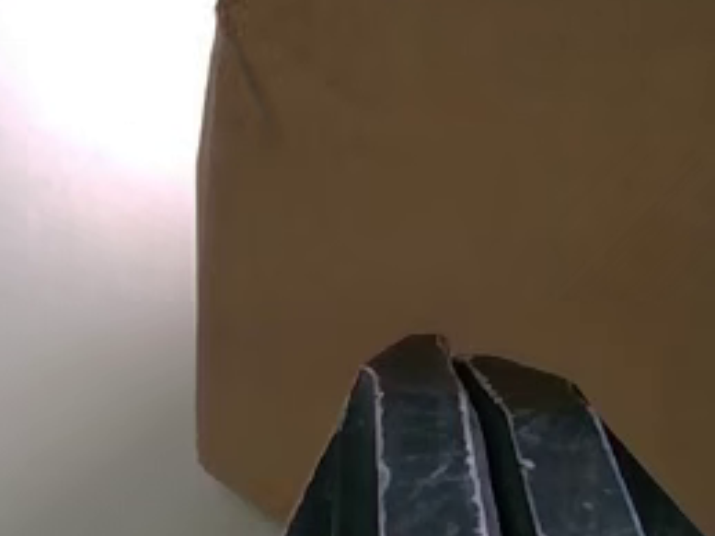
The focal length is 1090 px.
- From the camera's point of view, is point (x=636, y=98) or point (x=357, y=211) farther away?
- point (x=357, y=211)
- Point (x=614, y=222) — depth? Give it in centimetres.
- around 9.7cm
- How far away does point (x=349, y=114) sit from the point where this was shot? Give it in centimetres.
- around 11.4cm
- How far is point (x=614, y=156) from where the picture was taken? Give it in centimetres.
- around 9.4cm
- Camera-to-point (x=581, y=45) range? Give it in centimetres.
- around 9.2cm
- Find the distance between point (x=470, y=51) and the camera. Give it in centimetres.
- around 10.0cm
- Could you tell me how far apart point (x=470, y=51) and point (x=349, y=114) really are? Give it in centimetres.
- around 1.8cm
